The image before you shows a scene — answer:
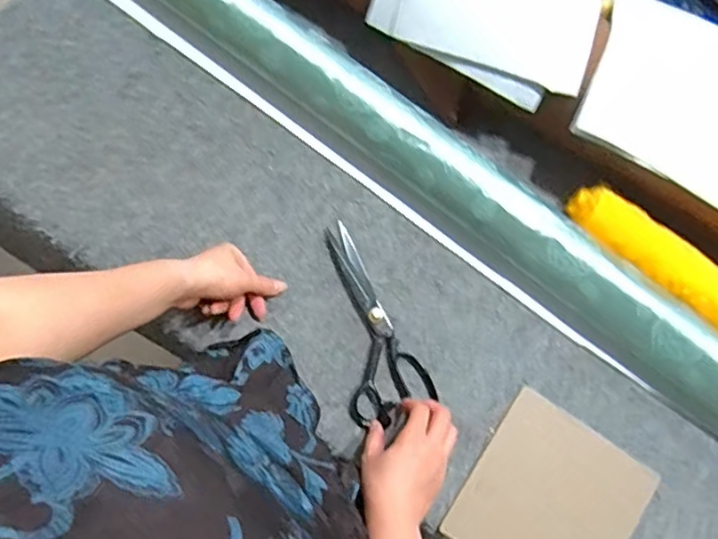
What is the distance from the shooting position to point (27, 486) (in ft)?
0.70

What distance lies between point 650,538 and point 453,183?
46.2 cm

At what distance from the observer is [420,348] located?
2.326 feet

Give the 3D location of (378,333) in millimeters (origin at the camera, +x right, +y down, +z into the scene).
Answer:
(22, 75, 699)

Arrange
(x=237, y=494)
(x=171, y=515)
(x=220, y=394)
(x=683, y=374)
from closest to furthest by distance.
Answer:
(x=171, y=515) < (x=237, y=494) < (x=220, y=394) < (x=683, y=374)

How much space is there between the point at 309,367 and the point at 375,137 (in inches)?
10.72

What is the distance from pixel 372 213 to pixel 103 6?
409mm

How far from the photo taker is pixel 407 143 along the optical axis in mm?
665

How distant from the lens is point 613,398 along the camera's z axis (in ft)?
2.33

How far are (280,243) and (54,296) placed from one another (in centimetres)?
28.4

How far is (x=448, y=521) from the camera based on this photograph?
2.223ft

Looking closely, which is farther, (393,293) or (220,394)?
(393,293)

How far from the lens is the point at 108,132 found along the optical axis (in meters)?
0.72

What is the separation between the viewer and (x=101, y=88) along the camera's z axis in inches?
28.56

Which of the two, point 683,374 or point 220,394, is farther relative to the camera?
point 683,374

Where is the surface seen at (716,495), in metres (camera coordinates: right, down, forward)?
(0.413, 0.261, 0.698)

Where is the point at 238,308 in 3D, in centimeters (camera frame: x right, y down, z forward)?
(-13.3, 4.3, 66.6)

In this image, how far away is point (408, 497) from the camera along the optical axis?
571 mm

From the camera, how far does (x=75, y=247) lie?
0.69 m

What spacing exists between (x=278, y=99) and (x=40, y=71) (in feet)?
0.94

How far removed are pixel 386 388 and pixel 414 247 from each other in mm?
167

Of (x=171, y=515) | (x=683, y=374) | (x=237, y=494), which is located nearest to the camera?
(x=171, y=515)

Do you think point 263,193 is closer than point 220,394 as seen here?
No
